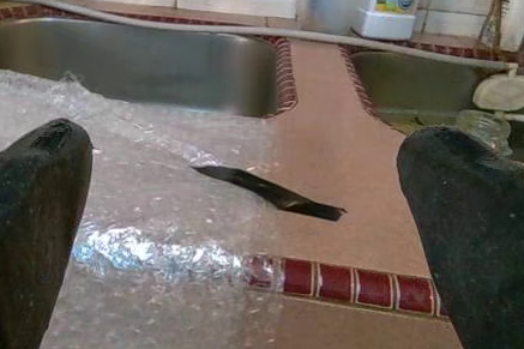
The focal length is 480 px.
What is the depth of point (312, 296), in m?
0.241
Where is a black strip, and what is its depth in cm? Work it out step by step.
Location: (269, 191)
Edge pixels: (200, 165), (339, 220)
Size in the image = sqrt((339 - 200)^2 + (220 - 165)^2) = 149 px
Physical size: about 8.9 cm
Depth = focal length * physical size / size in the image = 480 * 8.9 / 149 = 28.7 cm
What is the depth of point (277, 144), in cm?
34.9
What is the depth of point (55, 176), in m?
0.081
